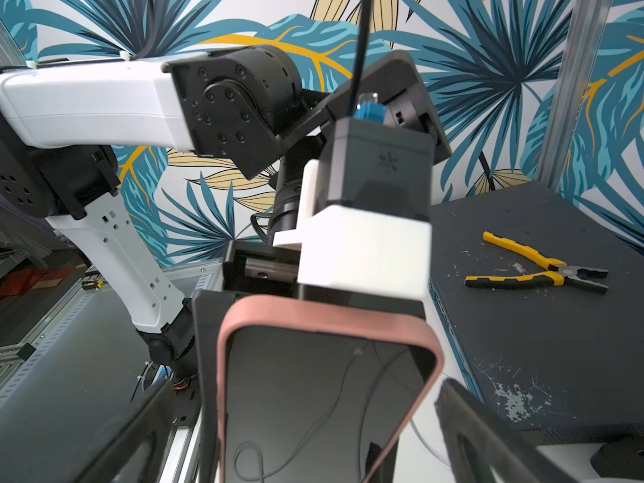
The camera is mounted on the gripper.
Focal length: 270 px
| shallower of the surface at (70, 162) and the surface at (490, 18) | The surface at (70, 162). |
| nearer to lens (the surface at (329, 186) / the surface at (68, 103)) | The surface at (329, 186). |
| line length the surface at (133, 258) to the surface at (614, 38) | 79.5 cm. |
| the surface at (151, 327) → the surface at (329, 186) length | 42.6 cm. |
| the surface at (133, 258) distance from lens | 33.7 cm. |
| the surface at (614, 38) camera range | 46.4 cm. |
